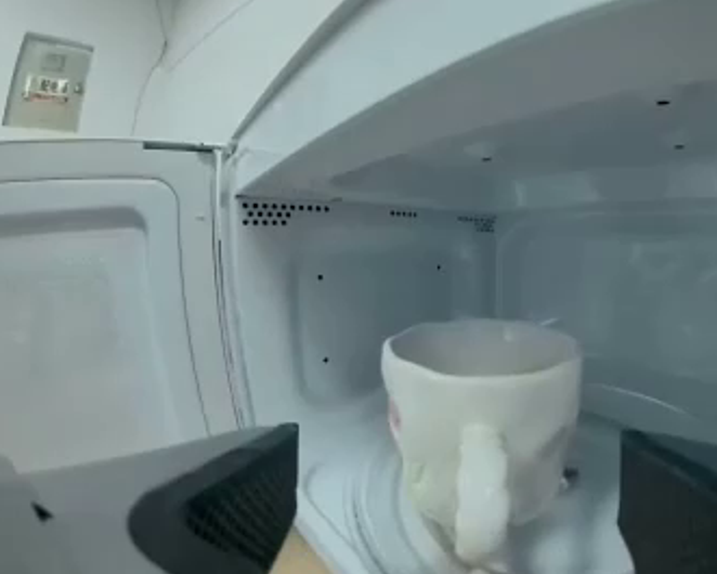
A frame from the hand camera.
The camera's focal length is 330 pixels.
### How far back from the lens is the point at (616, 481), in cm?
13.8

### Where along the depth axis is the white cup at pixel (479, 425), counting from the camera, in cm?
11.3

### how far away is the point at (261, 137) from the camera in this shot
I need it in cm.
14.9

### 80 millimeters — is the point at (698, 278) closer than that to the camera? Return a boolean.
False

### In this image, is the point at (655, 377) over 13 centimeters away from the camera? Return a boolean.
True

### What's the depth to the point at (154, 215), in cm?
18.6

